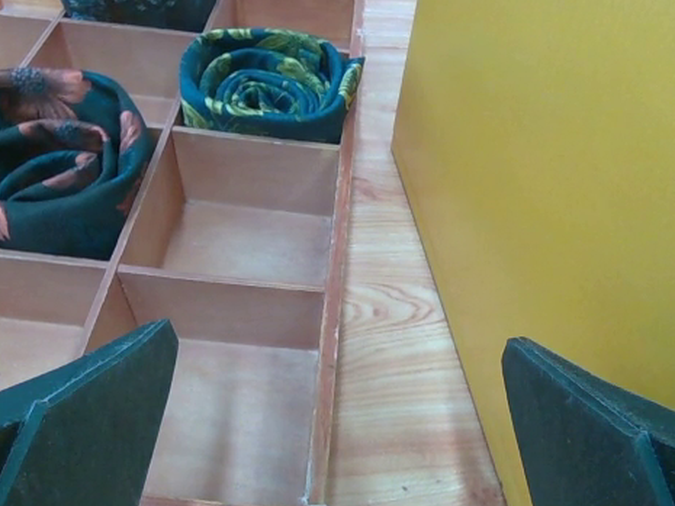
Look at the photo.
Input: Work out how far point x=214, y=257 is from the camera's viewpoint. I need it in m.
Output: I'd estimate 0.283 metres.
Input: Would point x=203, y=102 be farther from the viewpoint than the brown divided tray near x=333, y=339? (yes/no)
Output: Yes.
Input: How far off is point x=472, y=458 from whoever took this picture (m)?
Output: Looks like 0.228 metres.
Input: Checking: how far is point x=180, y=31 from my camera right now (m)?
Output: 0.324 metres, roughly.
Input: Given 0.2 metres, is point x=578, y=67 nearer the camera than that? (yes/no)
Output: Yes.
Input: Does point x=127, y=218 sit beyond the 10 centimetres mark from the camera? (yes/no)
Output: Yes.
